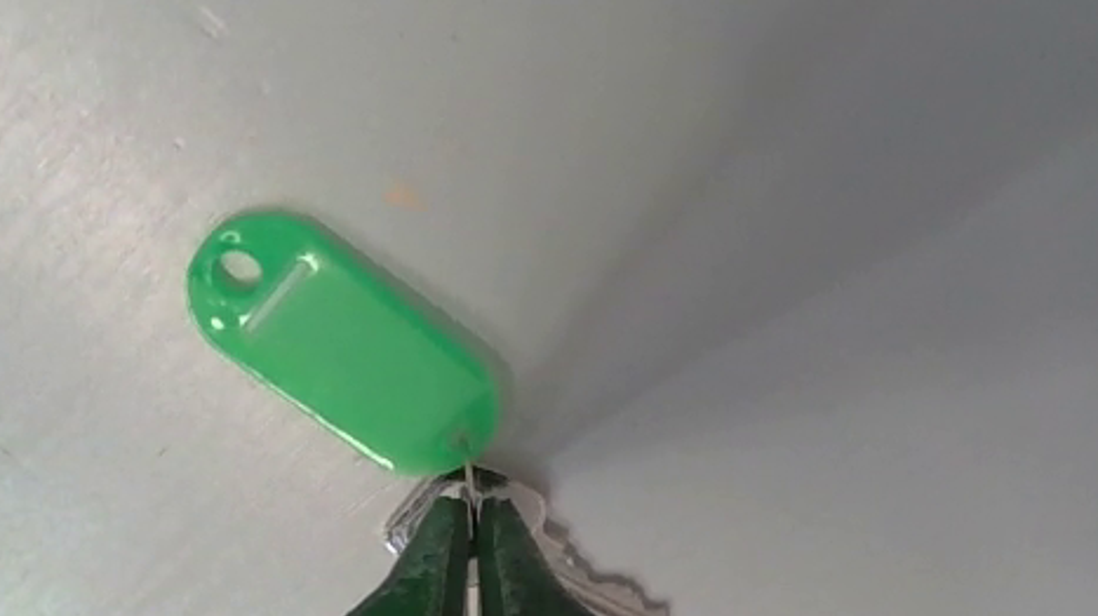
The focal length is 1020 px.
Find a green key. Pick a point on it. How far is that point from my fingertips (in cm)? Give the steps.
Where the fingertips would meet: pixel (471, 517), depth ≈ 14.9 cm
Green key: pixel (297, 306), depth ≈ 13.9 cm
Ahead = object depth − fingertip depth = 13.9 − 14.9 = -1.0 cm
Right of the fingertips ≈ -2.4 cm
Down from the fingertips ≈ -3.0 cm
Total distance = √(ahead² + right² + down²) = √((-1.0)² + (-2.4)² + (-3.0)²) = 4.0 cm
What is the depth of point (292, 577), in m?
0.167
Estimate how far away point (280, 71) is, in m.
0.124
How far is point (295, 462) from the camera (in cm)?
15.5
